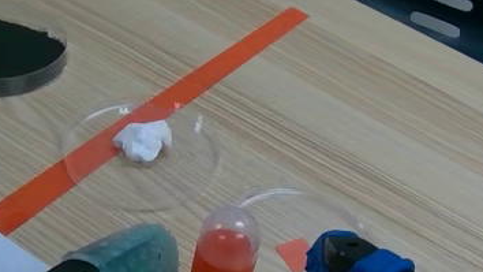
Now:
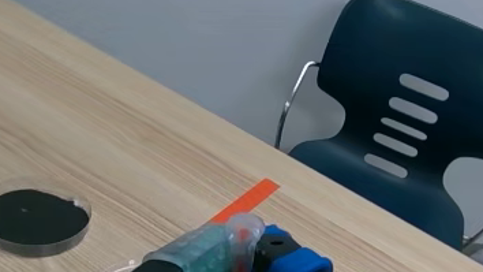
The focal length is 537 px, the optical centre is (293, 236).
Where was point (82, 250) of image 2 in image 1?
[58, 88]
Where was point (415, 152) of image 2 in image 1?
[470, 5]
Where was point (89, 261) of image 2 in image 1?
[67, 101]
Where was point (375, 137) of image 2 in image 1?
out of view
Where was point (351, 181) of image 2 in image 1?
hidden
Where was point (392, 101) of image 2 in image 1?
out of view
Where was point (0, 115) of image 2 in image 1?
out of view
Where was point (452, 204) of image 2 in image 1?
out of view
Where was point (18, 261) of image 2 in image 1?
out of view
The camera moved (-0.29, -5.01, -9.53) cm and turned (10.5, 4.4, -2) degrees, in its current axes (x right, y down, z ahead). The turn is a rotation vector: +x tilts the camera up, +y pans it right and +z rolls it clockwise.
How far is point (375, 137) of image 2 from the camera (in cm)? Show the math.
Match in image 1: out of view, so can't triangulate
Estimated depth: about 124.9 cm
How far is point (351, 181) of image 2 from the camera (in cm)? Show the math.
Match in image 1: hidden, so can't triangulate
Estimated depth: about 118.7 cm
